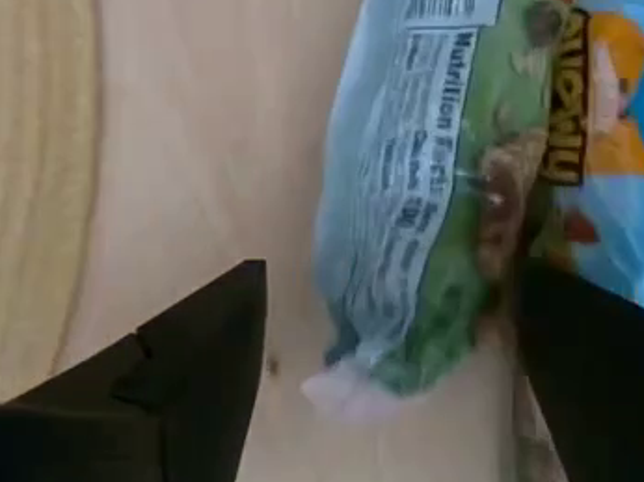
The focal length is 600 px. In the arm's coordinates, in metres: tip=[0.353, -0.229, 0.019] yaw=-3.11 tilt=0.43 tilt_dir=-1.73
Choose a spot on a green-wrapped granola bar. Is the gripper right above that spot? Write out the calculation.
Green-wrapped granola bar: pixel (432, 159)
Spot straight below the gripper: (369, 284)
Error right in the image ~ 0.011 m
Error up in the image ~ 0.023 m
Image right, in the arm's axes = (cos(yaw), sin(yaw)) = (cos(-3.11), sin(-3.11)) = (-1.000, -0.032)
Image up, in the arm's axes = (-sin(yaw), cos(yaw)) = (0.032, -1.000)
Move = error right * image right + error up * image up = 0.011 * (-1.000, -0.032) + 0.023 * (0.032, -1.000) = (-0.010, -0.023) m
New position = tip + move = (0.353, -0.229) + (-0.010, -0.023) = (0.343, -0.252) m
Distance to move = sqrt((-0.010)**2 + (-0.023)**2) = 0.025 m
Lined up (within 0.02 m)? 0.025 >= 0.02, so no
